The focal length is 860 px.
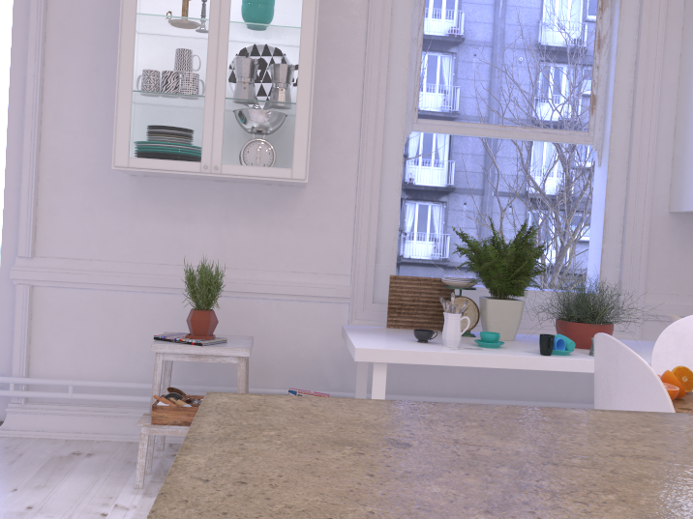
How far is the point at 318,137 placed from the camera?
4074mm

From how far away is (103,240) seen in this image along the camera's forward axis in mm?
4023

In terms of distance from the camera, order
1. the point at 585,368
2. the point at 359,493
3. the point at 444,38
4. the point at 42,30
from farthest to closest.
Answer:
the point at 444,38 > the point at 42,30 > the point at 585,368 > the point at 359,493

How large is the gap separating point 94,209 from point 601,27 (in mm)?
2638

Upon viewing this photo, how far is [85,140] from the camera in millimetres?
3998

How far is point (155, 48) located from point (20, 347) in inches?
59.6

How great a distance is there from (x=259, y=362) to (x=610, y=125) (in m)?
2.07

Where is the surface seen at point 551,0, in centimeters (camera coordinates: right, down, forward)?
(102, -130, 428)

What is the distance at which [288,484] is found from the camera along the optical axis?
648mm

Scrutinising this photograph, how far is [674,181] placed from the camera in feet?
13.7

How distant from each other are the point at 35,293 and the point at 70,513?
1340 millimetres

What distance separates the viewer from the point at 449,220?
296 inches

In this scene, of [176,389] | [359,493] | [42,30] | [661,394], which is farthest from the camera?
[42,30]

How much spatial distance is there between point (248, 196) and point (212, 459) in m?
3.41

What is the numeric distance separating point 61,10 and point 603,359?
122 inches

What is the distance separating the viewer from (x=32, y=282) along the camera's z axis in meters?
3.99

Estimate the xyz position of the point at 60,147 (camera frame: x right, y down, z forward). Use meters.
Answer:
(-1.32, -0.52, 3.99)

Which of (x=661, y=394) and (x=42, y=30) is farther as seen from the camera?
(x=42, y=30)

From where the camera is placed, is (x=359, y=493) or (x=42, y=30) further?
(x=42, y=30)

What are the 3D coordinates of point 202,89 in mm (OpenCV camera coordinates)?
(-605, -718, 3639)

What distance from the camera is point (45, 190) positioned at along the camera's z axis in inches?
157

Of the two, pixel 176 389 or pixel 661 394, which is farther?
pixel 176 389

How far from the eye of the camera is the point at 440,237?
7.51 meters
